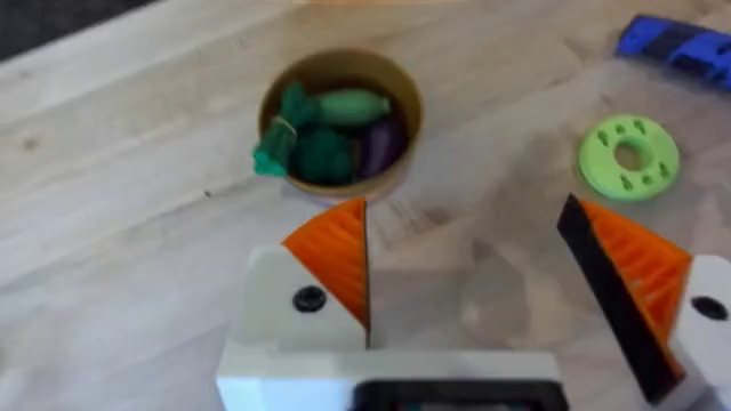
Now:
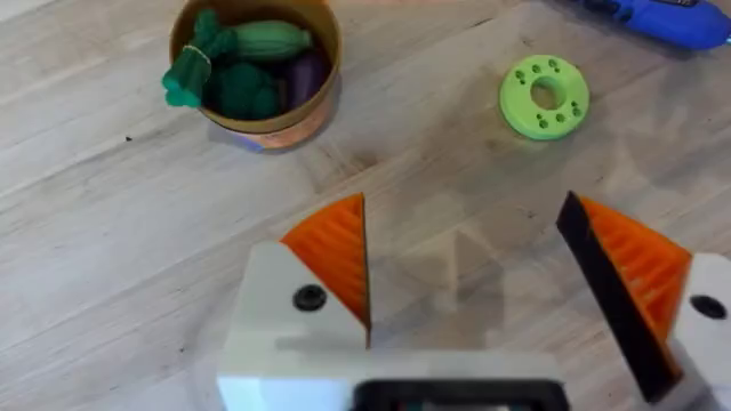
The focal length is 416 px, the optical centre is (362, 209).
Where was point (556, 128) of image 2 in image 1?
[642, 190]
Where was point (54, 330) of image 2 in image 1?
[128, 381]
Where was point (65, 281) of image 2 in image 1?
[142, 332]
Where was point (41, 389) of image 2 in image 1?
out of view
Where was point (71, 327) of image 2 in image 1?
[144, 379]
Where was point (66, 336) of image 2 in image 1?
[139, 388]
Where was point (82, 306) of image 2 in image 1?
[156, 358]
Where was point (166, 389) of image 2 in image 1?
out of view
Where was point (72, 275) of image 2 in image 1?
[148, 326]
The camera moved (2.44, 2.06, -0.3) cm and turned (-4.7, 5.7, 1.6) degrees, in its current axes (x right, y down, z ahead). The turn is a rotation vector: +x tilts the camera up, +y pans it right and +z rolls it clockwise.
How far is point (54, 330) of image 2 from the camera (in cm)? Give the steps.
Same point in image 1: (128, 381)
Lens distortion: small
Without the rotation = (128, 381) rotated by (4.7, -5.7, -1.6) degrees = (84, 359)
Parallax in x = 84 - 54 = 30 px
Pixels from centre = 84 - 362 = -278 px
Depth = (focal length * move right - pixels from centre * move ahead) / parallax = (416 * 2.44 - (-278) * (-0.3)) / 30 = (1015.04 - 83.4) / 30 = 931.64 / 30 = 31.1 cm
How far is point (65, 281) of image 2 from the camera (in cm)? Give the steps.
Same point in image 1: (142, 332)
Lens distortion: small
Without the rotation = (142, 332) rotated by (4.7, -5.7, -1.6) degrees = (95, 309)
Parallax in x = 95 - 65 = 30 px
Pixels from centre = 95 - 362 = -267 px
Depth = (focal length * move right - pixels from centre * move ahead) / parallax = (416 * 2.44 - (-267) * (-0.3)) / 30 = (1015.04 - 80.1) / 30 = 934.94 / 30 = 31.2 cm
